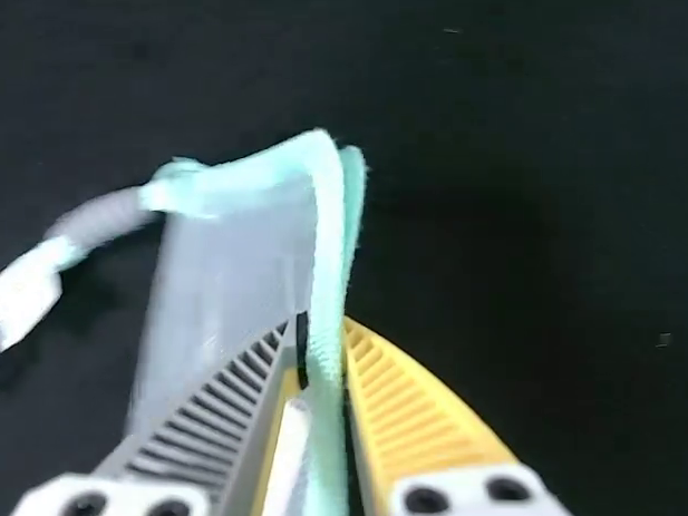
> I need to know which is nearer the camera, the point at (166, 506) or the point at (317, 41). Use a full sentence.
In the comparison between the point at (166, 506) and the point at (317, 41), the closer to the camera is the point at (166, 506).
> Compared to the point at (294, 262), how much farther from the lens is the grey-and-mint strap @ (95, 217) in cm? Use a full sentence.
The depth gap between the point at (294, 262) and the farther grey-and-mint strap @ (95, 217) is 2.8cm.
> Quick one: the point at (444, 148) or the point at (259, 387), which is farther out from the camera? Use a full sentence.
Of the point at (259, 387) and the point at (444, 148), the more distant from the viewpoint is the point at (444, 148).
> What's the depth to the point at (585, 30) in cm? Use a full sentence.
Relative to the camera, the point at (585, 30) sits at a depth of 19.8cm.
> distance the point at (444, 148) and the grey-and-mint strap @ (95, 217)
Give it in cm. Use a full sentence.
The direct distance between the point at (444, 148) and the grey-and-mint strap @ (95, 217) works out to 14.4cm.
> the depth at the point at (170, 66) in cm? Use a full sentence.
The point at (170, 66) sits 21.1cm from the camera.
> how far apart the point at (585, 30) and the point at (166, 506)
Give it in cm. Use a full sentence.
distance from the point at (585, 30) to the point at (166, 506) is roughly 21.3cm
